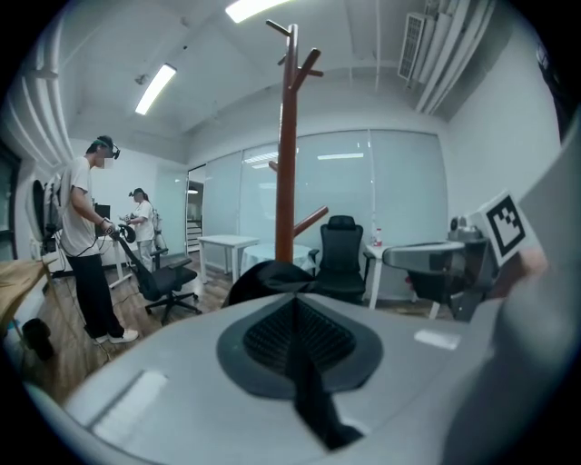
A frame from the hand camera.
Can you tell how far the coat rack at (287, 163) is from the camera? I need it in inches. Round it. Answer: 9 in
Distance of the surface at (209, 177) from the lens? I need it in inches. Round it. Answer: 108 in
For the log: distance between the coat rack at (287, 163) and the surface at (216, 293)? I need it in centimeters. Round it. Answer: 219 cm
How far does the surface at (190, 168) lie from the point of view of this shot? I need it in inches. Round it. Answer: 120 in
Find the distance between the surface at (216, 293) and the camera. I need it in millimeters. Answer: 1773 mm
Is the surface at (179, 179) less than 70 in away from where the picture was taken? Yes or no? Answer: no
